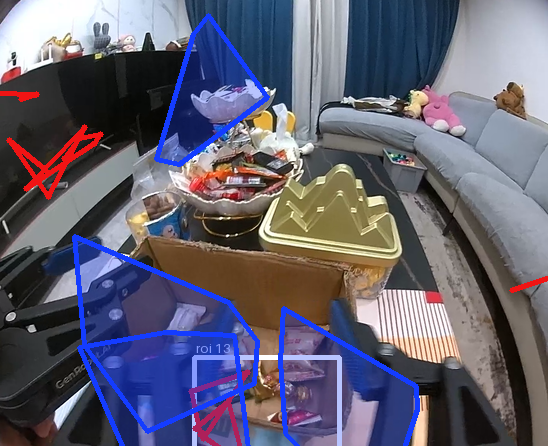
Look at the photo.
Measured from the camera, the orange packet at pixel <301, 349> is 23.8 centimetres away.
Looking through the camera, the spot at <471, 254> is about 96.1 centimetres away.
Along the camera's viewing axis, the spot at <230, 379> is 24.2 centimetres out.
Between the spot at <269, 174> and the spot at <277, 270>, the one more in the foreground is the spot at <277, 270>.
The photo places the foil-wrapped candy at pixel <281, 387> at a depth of 23.3 centimetres.
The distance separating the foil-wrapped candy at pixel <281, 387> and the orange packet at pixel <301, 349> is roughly 5.8 centimetres.
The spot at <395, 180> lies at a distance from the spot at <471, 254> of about 73.5 centimetres.
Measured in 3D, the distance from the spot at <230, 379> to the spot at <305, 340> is 10.7 centimetres.
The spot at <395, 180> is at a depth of 147.8 centimetres.
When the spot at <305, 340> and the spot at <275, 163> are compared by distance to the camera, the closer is the spot at <305, 340>.
